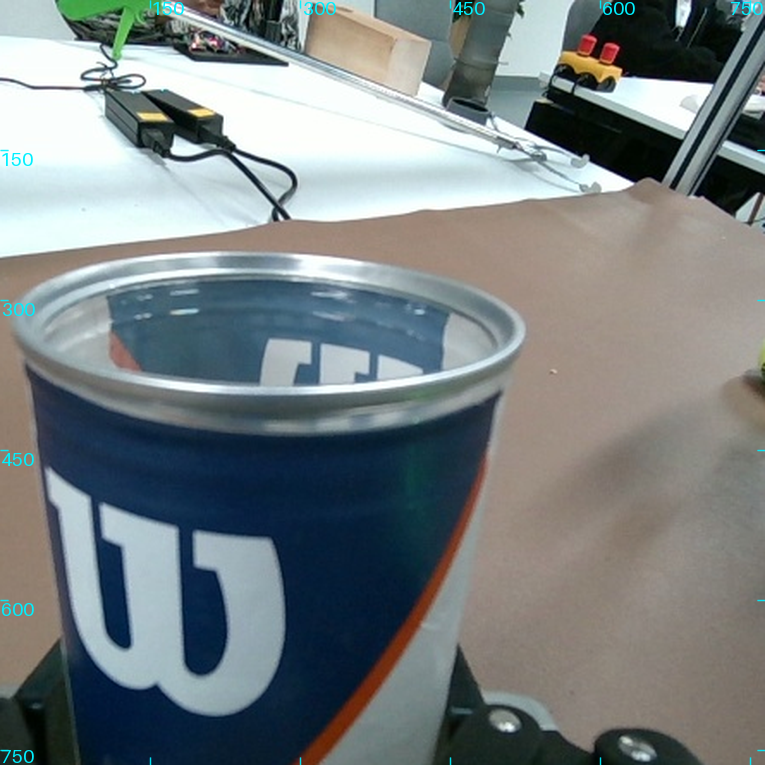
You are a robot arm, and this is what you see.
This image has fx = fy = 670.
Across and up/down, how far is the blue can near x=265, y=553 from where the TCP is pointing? right by 0.005 m / up by 0.052 m
